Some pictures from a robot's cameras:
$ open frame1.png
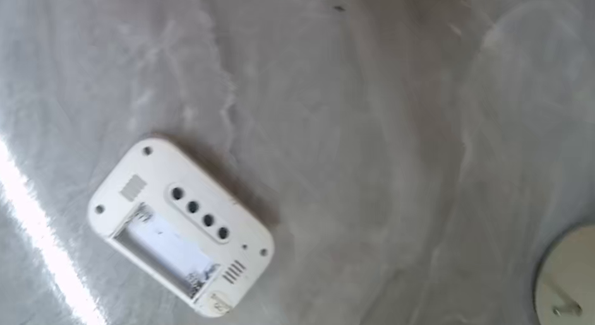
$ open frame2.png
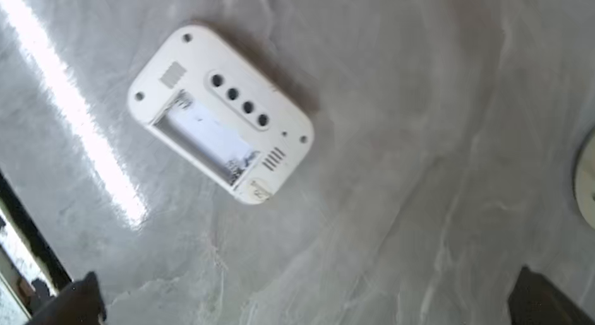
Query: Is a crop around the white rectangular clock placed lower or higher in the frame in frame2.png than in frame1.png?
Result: Higher.
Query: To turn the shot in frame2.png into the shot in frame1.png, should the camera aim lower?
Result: No.
